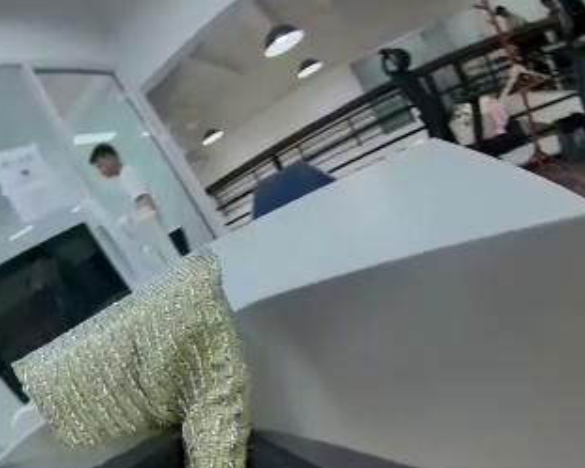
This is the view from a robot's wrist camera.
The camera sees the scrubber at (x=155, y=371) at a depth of 0.09 m.
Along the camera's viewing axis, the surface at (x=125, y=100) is 2.08 m out.
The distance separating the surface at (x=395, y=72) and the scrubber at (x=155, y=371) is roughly 1.98 m.
